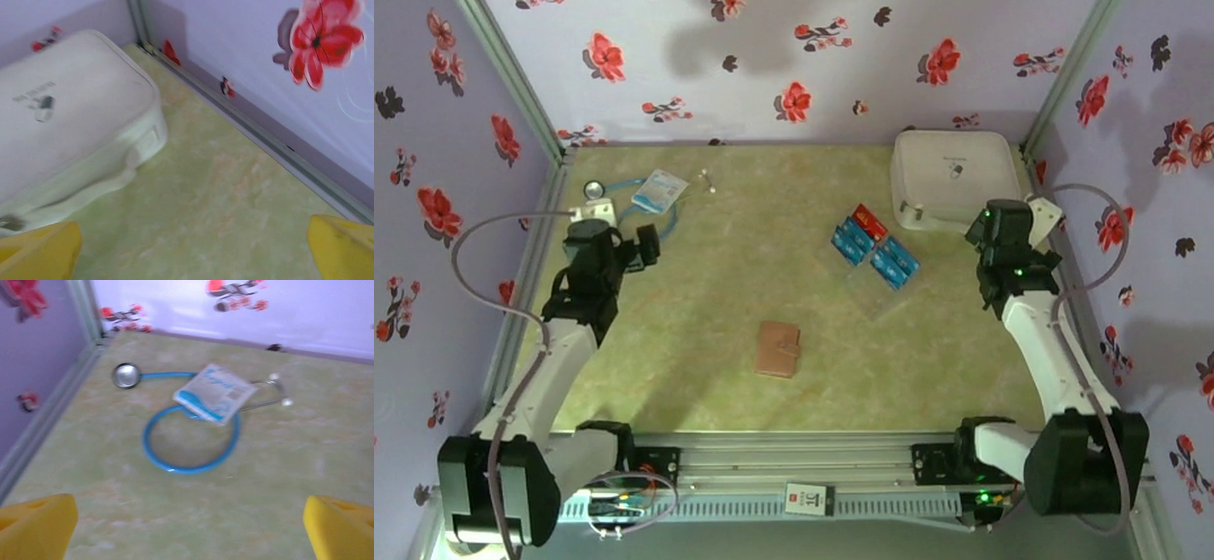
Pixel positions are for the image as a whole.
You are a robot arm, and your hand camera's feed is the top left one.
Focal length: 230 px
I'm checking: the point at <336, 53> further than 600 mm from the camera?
No.
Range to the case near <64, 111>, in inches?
I'd say 11 in.
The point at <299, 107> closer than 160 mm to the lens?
No.
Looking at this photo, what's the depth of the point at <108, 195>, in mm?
311 mm.
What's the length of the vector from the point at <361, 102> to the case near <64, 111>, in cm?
34 cm
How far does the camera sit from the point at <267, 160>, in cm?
Estimated at 32 cm.
